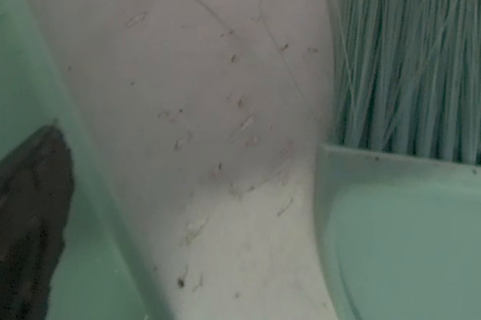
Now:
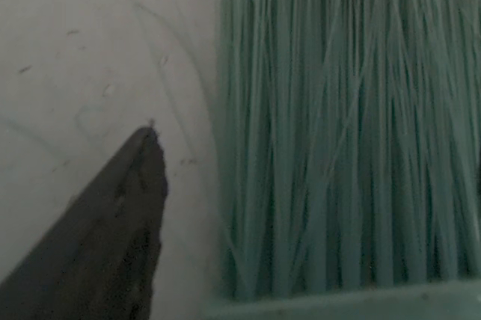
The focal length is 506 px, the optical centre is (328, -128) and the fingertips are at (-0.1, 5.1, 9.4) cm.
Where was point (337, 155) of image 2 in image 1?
[424, 67]
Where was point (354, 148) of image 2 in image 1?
[436, 65]
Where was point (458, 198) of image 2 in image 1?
out of view
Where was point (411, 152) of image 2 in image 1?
[475, 75]
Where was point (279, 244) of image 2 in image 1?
[377, 117]
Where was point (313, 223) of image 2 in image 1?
[402, 108]
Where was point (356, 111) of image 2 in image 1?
[440, 40]
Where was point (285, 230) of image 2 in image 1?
[382, 109]
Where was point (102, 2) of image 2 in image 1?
out of view
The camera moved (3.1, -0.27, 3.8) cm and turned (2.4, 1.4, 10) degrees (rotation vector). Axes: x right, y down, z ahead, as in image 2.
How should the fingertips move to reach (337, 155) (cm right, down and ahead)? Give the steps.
In image 1: (424, 67)
Lens distortion: small
Without the rotation = (424, 67) rotated by (-2.4, -1.4, -10) degrees = (447, 72)
Disparity in x = 447 - 337 = 110 px
Pixels from centre = 447 - 328 = 119 px
Depth = (focal length · move right - pixels from centre · move ahead) / disparity = (506 · 3.1 - 119 · 3.8) / 110 = (1568.6 - 452.2) / 110 = 1116.4 / 110 = 10.1 cm
Right of the camera ≈ 0.2 cm
Down from the camera ≈ 5.3 cm
Offset = (right, down, depth) - fingertips = (0.2, 5.3, 10.1) - (-0.1, 5.1, 9.4) = (0.3, 0.2, 0.7) cm
Between the fingers? maybe
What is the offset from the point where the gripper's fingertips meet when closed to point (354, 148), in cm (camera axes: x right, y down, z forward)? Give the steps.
In image 1: (436, 65)
Lens distortion: small
Without the rotation = (436, 65) rotated by (-2.4, -1.4, -10) degrees = (459, 67)
Disparity in x = 459 - 354 = 105 px
Pixels from centre = 459 - 328 = 131 px
Depth = (focal length · move right - pixels from centre · move ahead) / disparity = (506 · 3.1 - 131 · 3.8) / 105 = (1568.6 - 497.8) / 105 = 1070.8 / 105 = 10.2 cm
Right of the camera ≈ 0.5 cm
Down from the camera ≈ 5.2 cm
Offset = (right, down, depth) - fingertips = (0.5, 5.2, 10.2) - (-0.1, 5.1, 9.4) = (0.6, 0.1, 0.8) cm
Between the fingers? maybe
